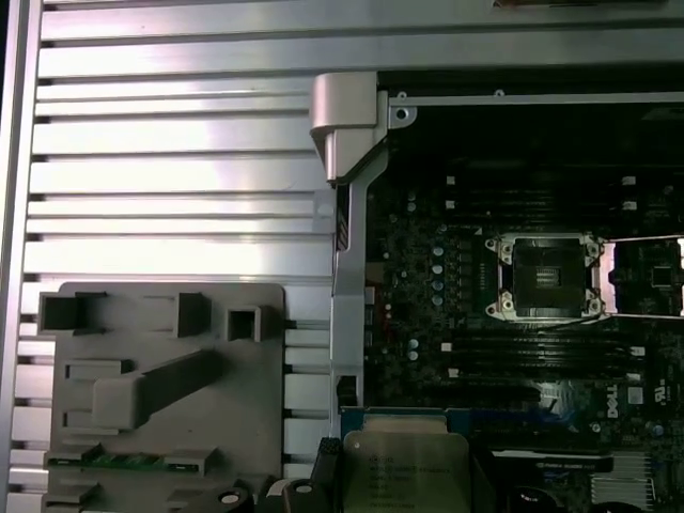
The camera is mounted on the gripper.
<question>Between the spot at (401,444) and the cpu @ (406,470), what's the distance?</question>
<answer>0.8cm</answer>
<question>I'd like the distance from the camera to the cpu @ (406,470).</question>
<answer>14.0cm</answer>
<question>depth of the spot at (519,430)</question>
<answer>32.4cm</answer>
<question>Can you estimate how far the spot at (51,321) is from the spot at (621,24)?</question>
<answer>56.4cm</answer>
